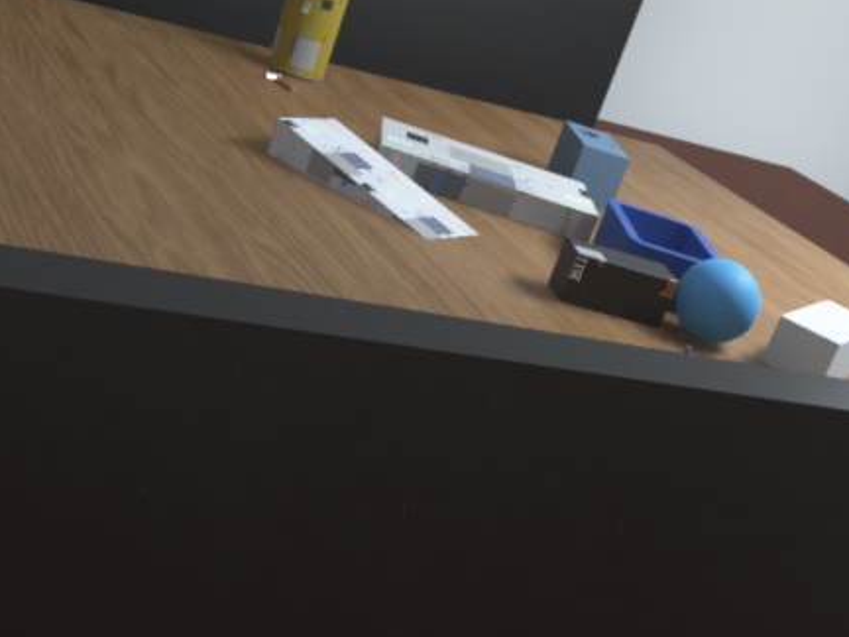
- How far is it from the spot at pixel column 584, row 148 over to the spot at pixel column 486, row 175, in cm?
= 15.4
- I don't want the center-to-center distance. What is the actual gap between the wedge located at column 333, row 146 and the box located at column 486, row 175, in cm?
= 0.7
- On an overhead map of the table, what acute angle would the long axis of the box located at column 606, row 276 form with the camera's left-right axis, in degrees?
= 9
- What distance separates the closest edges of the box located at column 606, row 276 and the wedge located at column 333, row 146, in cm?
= 7.7
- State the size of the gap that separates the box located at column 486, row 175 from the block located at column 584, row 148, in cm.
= 3.6
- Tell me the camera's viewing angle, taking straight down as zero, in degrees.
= 72
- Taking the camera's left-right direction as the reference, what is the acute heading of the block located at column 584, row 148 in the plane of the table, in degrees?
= 84
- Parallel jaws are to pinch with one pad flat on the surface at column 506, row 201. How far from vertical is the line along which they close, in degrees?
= 90
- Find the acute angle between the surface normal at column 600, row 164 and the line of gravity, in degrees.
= 89
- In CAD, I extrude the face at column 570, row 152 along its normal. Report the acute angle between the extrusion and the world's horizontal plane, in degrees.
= 1
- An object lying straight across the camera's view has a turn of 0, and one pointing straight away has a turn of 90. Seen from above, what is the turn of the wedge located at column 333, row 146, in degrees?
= 35
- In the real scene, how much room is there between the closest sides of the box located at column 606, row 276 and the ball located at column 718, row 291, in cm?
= 0.5
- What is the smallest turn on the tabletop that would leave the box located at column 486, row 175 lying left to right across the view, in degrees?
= 1
